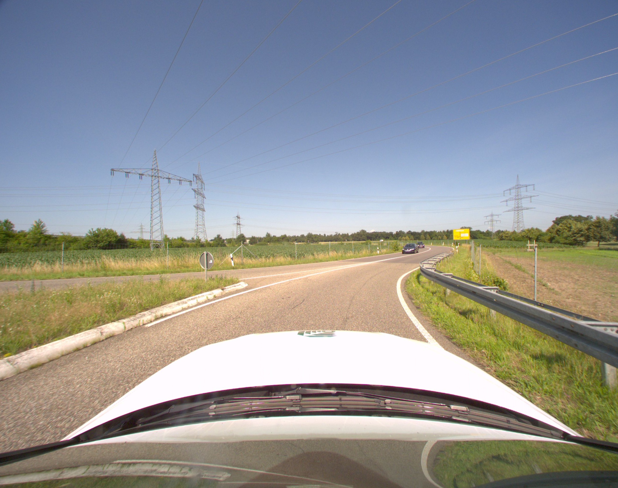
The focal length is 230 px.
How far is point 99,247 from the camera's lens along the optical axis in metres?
79.3

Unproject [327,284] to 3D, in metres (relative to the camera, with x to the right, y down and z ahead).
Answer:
(0.55, 1.58, 8.76)

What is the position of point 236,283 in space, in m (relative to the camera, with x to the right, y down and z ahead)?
(-2.76, 1.46, 8.30)

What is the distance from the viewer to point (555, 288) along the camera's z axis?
1160 cm

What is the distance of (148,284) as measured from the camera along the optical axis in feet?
22.9

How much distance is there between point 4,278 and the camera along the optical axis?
11.7 meters

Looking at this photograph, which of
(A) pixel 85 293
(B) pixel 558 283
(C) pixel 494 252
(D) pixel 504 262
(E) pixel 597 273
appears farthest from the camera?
(C) pixel 494 252

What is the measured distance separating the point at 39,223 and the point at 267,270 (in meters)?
98.7

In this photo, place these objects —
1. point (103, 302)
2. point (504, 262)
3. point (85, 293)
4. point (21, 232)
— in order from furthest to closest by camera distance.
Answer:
1. point (21, 232)
2. point (504, 262)
3. point (85, 293)
4. point (103, 302)

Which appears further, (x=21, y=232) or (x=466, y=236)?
(x=21, y=232)

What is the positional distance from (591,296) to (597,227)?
69.3 meters

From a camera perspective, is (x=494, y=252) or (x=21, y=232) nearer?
(x=494, y=252)

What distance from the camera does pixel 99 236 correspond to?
78398 mm

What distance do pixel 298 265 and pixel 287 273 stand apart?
5346 millimetres

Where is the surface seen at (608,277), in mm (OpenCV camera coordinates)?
(19346, 2246, 15154)

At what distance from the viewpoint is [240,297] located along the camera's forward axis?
677 cm

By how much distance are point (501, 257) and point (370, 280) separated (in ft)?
119

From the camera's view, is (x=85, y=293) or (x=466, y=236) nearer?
(x=85, y=293)

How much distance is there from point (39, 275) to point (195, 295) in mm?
13914

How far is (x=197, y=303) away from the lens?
19.6 ft

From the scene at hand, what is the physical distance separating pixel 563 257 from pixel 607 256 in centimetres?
559

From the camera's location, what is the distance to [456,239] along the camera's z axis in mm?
57864

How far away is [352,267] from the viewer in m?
15.0
